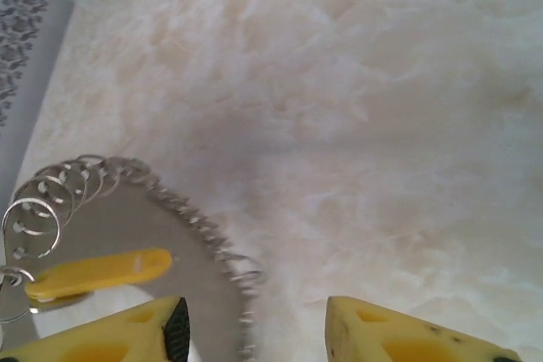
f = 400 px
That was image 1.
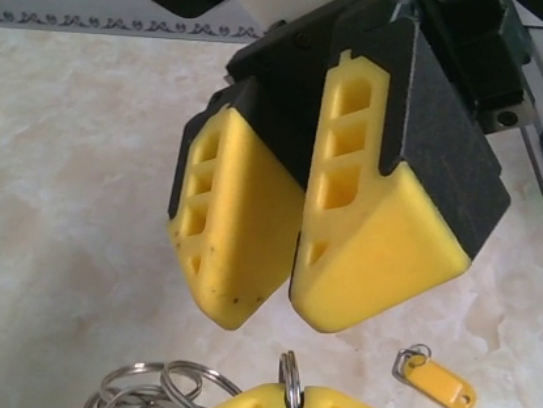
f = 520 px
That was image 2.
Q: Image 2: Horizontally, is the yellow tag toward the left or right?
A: right
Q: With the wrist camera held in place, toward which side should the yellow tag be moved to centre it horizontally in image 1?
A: right
